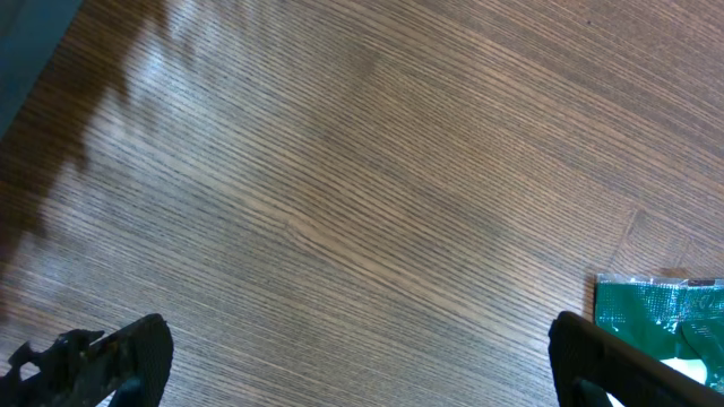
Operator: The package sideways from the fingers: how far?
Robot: right by 6.6 in
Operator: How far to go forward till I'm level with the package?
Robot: approximately 3.3 in
